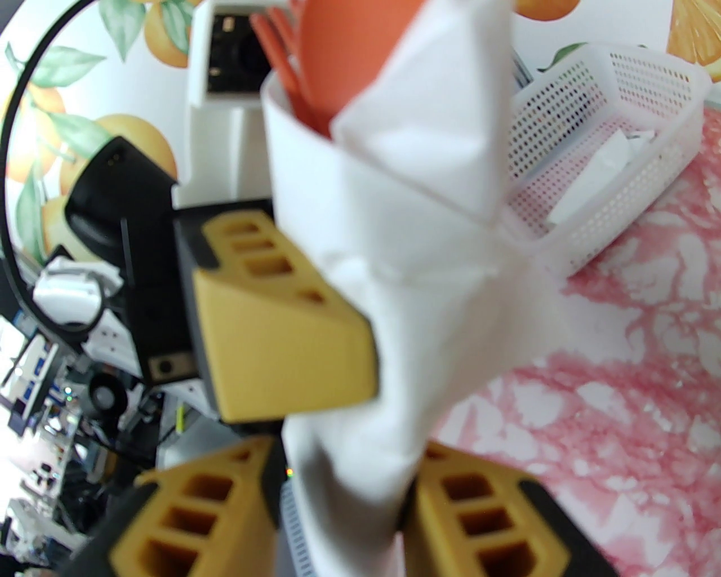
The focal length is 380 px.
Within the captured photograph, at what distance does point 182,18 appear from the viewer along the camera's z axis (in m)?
0.497

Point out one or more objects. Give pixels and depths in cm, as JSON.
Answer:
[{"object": "napkin", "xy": [405, 253], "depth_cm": 5.2}, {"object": "utensils", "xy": [349, 56], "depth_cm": 4.9}]

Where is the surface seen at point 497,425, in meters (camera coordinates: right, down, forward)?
(0.154, 0.149, 0.318)

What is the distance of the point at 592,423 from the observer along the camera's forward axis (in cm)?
24.3

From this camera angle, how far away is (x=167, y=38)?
505 mm

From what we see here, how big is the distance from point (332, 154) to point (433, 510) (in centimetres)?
6.2

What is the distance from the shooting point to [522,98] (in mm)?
438

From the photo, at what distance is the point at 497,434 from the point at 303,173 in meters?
0.342

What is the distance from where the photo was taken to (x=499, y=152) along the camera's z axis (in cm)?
4.3

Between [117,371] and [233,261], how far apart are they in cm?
103.1

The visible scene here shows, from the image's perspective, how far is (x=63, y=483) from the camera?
228.3 cm

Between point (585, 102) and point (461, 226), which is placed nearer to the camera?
point (461, 226)

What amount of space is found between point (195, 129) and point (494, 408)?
35.0 centimetres

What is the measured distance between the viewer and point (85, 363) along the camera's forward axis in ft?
2.577

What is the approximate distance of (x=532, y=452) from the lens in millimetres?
271

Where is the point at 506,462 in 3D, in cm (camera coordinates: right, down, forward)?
(15.4, 17.5, 28.4)

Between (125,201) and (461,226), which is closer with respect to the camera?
(461,226)

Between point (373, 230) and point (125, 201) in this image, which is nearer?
point (373, 230)
